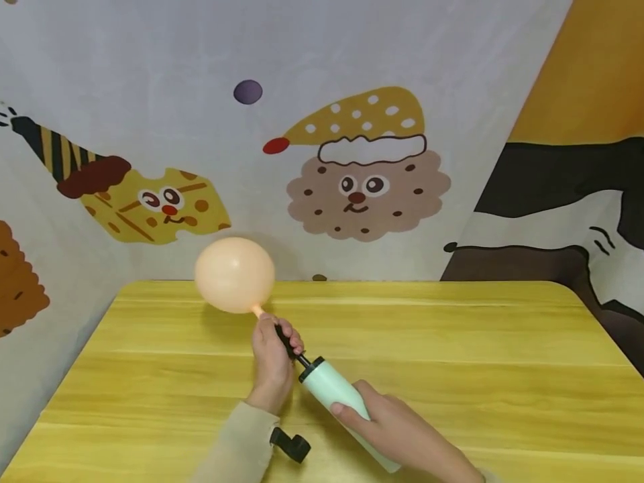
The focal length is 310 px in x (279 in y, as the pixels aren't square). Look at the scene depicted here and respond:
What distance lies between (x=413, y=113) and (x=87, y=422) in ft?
2.405

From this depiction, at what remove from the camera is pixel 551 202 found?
1.859ft

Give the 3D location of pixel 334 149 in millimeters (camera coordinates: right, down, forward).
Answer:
(18, -151, 472)

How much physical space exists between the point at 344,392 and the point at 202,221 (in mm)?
399

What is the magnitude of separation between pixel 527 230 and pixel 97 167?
76.7 cm

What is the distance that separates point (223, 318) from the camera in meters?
0.623

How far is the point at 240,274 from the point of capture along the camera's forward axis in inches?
20.01

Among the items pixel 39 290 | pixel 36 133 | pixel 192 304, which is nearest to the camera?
pixel 36 133

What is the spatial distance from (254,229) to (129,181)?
23.4 cm

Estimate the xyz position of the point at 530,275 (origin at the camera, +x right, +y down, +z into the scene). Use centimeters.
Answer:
(44.6, 8.1, 72.6)

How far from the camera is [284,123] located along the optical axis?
1.443 ft

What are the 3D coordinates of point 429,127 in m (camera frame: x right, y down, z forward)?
(0.149, -0.177, 0.457)

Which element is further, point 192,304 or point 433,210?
point 192,304

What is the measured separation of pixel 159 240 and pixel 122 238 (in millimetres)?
70

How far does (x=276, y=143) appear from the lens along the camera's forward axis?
0.461 meters

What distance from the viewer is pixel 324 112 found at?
428 millimetres

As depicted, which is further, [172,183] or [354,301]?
[354,301]

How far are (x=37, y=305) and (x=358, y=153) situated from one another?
60.8 cm

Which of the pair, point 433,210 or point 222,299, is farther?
point 433,210

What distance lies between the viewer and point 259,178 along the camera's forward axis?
19.95 inches

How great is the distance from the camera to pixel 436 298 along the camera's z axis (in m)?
0.712

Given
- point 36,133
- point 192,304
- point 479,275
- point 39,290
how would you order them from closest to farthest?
point 36,133 → point 39,290 → point 192,304 → point 479,275

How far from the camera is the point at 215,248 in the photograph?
0.518m
